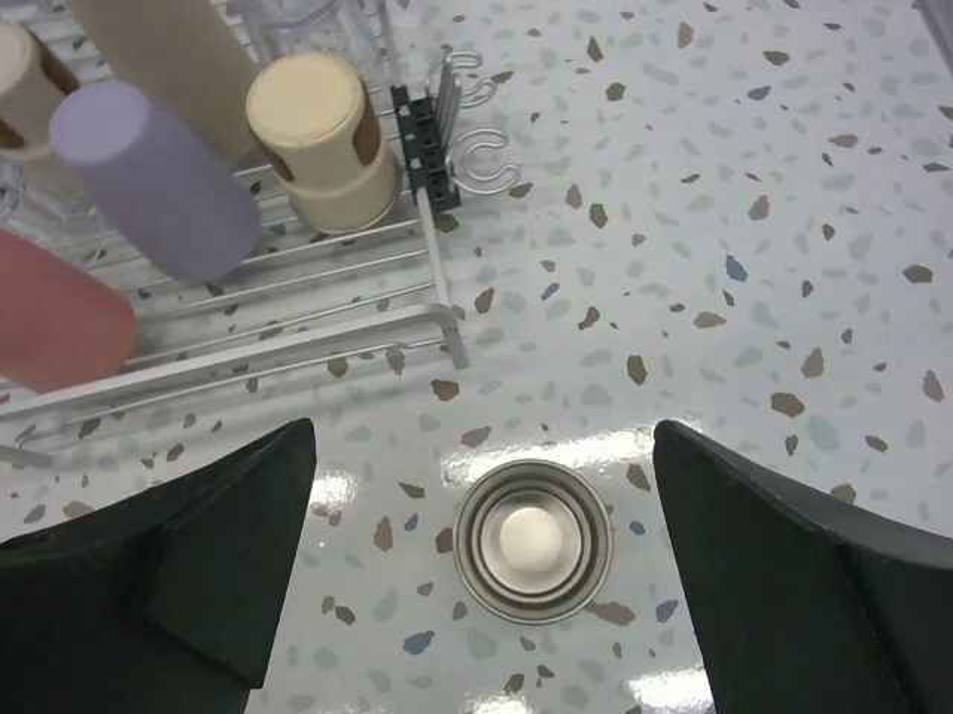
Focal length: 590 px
Input: When adding a border on one side to centre the coral-pink cup @ (67, 326), which side is left without a border, left or right?
Output: Right.
Input: Seen from the camera, would moving leftward make the gripper's sideways miss of the coral-pink cup @ (67, 326) worse?
Output: No.
